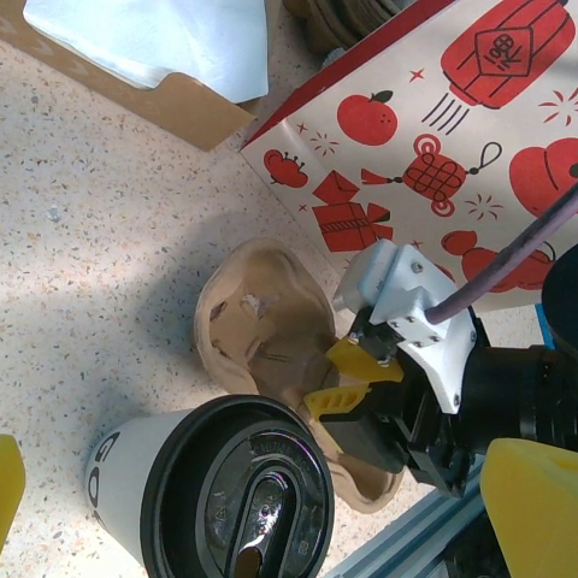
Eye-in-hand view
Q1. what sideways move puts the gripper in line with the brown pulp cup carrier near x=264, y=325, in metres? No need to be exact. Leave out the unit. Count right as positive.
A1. +0.01

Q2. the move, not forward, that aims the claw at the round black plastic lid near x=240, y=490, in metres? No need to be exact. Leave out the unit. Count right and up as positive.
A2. +0.00, -0.07

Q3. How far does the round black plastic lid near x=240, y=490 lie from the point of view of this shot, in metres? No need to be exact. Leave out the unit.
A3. 0.17

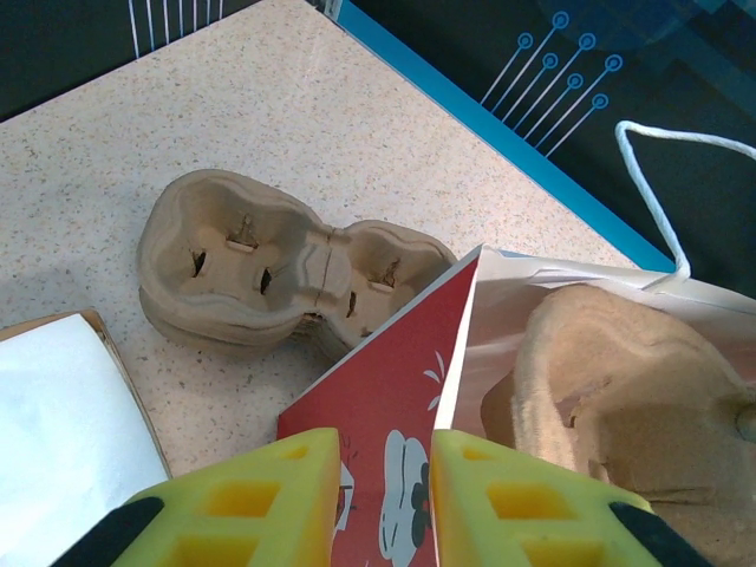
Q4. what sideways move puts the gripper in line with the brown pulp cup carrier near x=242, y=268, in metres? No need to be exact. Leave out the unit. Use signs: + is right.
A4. -0.10

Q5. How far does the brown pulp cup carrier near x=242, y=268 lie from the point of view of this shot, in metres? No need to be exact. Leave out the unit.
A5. 0.32

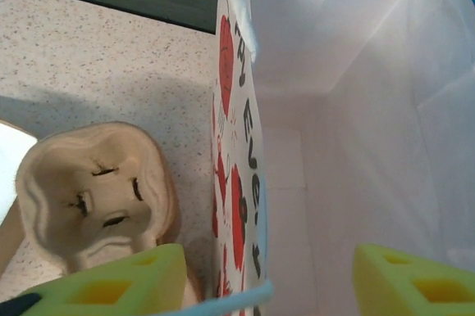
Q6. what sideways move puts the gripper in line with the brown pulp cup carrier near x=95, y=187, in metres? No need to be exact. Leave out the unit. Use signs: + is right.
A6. -0.15

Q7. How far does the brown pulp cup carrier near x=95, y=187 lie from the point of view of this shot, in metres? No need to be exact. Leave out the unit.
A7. 0.28

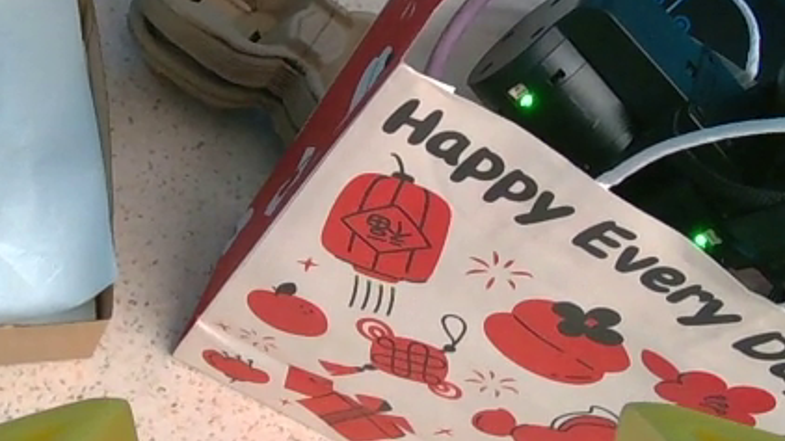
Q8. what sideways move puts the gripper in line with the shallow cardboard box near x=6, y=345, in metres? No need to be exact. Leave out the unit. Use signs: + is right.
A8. -0.17

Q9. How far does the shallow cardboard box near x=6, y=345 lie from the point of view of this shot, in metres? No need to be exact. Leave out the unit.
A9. 0.34

